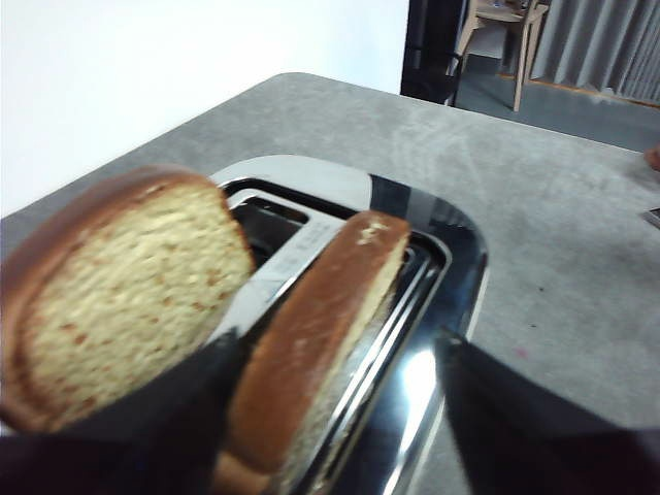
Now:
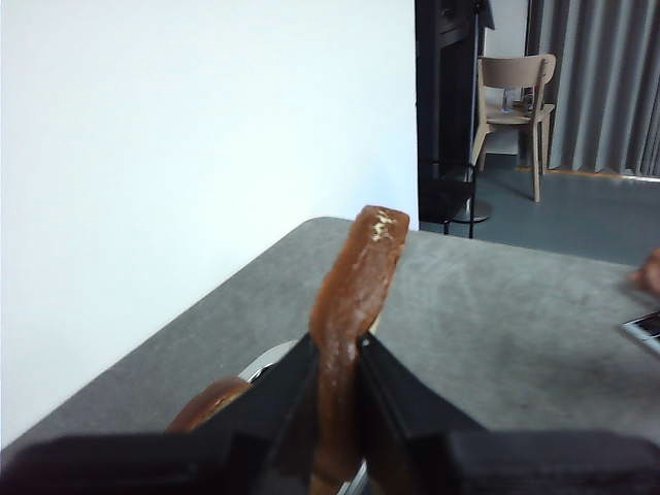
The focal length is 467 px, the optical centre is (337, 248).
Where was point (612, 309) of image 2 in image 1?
[635, 196]
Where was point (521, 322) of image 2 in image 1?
[534, 201]
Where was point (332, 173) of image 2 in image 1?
[313, 20]
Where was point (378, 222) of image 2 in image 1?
moved
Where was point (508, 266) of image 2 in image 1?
[518, 142]
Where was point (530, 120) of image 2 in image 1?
[522, 18]
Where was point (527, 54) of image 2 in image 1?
out of view
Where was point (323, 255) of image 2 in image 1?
[298, 112]
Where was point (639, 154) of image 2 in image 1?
[624, 72]
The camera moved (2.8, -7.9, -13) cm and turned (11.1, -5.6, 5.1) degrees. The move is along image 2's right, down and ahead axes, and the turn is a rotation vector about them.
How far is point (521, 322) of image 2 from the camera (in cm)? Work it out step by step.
Same point in image 1: (534, 201)
Lens distortion: small
Without the rotation = (534, 201) rotated by (-11.1, 5.6, -5.1) degrees = (588, 271)
Disparity in x = 588 − 521 = 67 px
Pixels from centre = 588 − 337 = 251 px
Depth = (focal length × move right − pixels from centre × move ahead) ÷ disparity = (467 × 2.8 − 251 × (-13)) ÷ 67 = (1307.6 − (-3263)) ÷ 67 = 4570.6 ÷ 67 = 68.2 cm
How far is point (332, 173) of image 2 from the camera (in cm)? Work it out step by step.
Same point in image 1: (313, 20)
Lens distortion: small
Without the rotation = (313, 20) rotated by (-11.1, 5.6, -5.1) degrees = (344, 125)
Disparity in y = 125 − 173 = -48 px
Pixels from centre = 125 − 248 = -123 px
Depth = (focal length × move down − pixels from centre × move ahead) ÷ disparity = (467 × (-7.9) − (-123) × (-13)) ÷ (-48) = (-3689.3 − 1599) ÷ (-48) = -5288.3 ÷ (-48) = 110.2 cm
